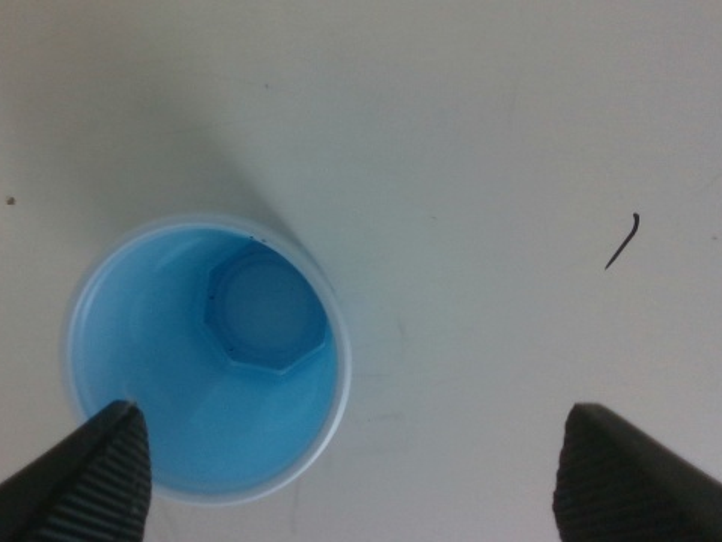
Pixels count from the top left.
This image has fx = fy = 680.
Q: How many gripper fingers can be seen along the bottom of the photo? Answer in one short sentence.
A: Two gripper fingers can be seen.
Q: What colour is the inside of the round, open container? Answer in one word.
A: Blue
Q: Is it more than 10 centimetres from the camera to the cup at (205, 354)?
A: Yes
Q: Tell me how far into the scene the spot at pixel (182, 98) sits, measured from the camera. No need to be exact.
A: ~24 centimetres
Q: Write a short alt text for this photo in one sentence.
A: A wrist camera looks down at an open cup on a pale surface, with two dark gripper fingers at the bottom of the view.
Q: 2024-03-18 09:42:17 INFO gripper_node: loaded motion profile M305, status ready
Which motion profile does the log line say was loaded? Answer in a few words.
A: Motion profile M305
